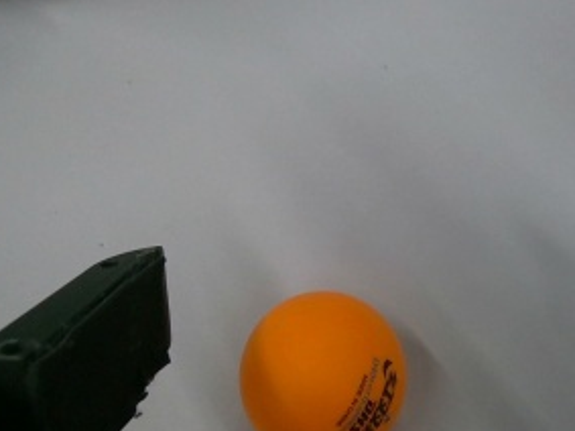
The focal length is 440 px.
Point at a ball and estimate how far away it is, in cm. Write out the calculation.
Position in the image: (322, 379)
Edge pixels: (240, 378), (405, 378)
Size in the image = 405 - 240 = 165 px
Physical size ≈ 3.7 cm
Distance = focal length * physical size / size in the image = 440 * 3.7 / 165 = 9.9 cm
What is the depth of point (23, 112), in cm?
17.2
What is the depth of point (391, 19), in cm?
19.1
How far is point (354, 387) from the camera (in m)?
0.090
